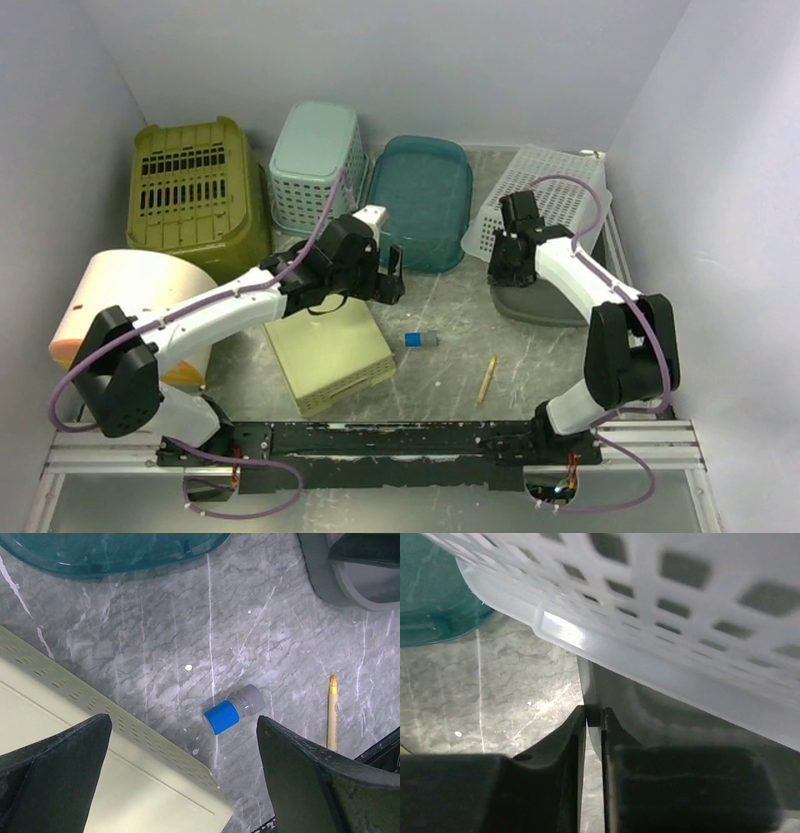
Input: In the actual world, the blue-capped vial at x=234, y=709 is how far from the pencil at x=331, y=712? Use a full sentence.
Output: The Euclidean distance from the blue-capped vial at x=234, y=709 to the pencil at x=331, y=712 measures 6.1 inches.
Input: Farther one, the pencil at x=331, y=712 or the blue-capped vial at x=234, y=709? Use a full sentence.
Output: Of the pencil at x=331, y=712 and the blue-capped vial at x=234, y=709, the one sitting further away is the pencil.
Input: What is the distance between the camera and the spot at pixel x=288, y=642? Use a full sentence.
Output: From the viewpoint of this photo, the spot at pixel x=288, y=642 is 13.1 inches away.
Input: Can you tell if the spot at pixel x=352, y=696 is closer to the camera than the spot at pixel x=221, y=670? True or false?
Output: False
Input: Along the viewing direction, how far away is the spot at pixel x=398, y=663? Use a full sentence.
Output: The z-distance from the camera to the spot at pixel x=398, y=663 is 15.7 inches.
